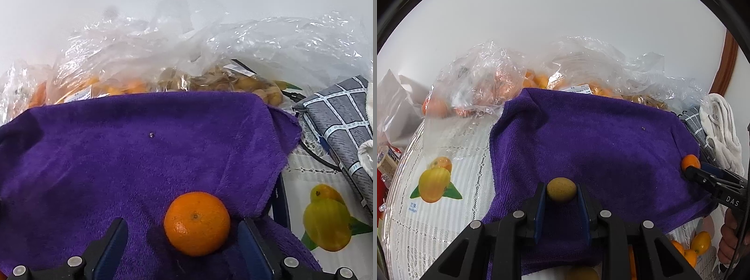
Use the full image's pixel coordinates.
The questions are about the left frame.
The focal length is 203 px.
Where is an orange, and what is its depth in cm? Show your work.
Position in the image: (196, 223)
Opposite edges: (166, 212), (228, 236)
Span in pixels = √((228 - 166)² + (236 - 212)²) = 66 px
Physical span ≈ 4.0 cm
Distance = focal length × physical span / span in pixels = 203 × 4.0 / 66 = 12.3 cm
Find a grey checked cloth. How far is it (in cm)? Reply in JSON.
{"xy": [353, 129], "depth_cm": 14.6}
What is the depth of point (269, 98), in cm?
21.7
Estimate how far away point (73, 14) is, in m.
0.229
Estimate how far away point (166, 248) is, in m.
0.131
